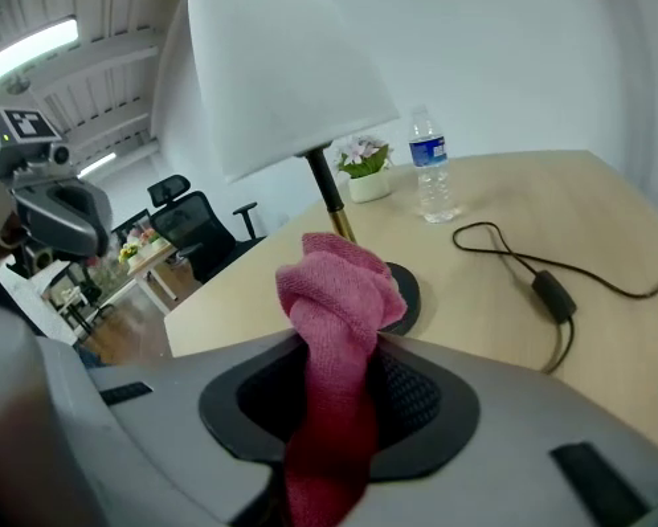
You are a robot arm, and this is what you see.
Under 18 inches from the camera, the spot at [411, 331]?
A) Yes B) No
A)
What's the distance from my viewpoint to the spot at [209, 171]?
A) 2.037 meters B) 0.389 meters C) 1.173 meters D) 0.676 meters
A)
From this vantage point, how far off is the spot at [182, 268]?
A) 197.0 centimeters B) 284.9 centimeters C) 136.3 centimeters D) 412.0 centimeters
B)
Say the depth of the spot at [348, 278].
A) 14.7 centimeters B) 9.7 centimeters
B)
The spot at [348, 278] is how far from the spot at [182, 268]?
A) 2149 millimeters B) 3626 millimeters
B)
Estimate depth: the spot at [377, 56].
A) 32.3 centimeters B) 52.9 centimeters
B)
